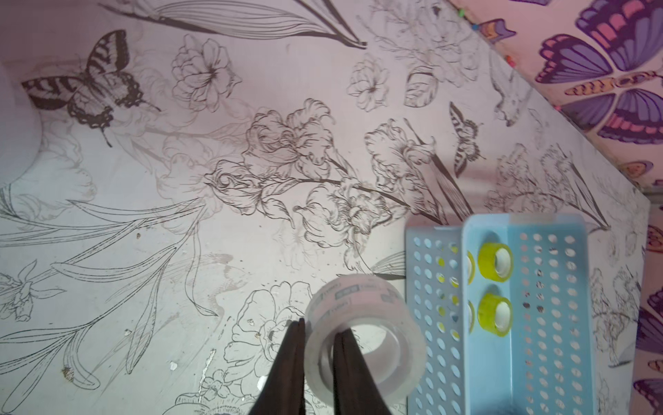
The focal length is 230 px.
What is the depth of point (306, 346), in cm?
8.4
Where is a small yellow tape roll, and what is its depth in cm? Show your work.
Position in the image: (496, 257)
Endpoints: (478, 257), (513, 266)
Apparent span = √((513 - 478)² + (266 - 257)²) = 36 px
Real span ≈ 5.1 cm
Depth = focal length · real span / apparent span = 230 · 5.1 / 36 = 32.6 cm
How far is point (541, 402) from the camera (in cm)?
29.6
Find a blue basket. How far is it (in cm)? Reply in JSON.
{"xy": [526, 372], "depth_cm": 31.4}
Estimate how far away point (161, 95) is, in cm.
19.8
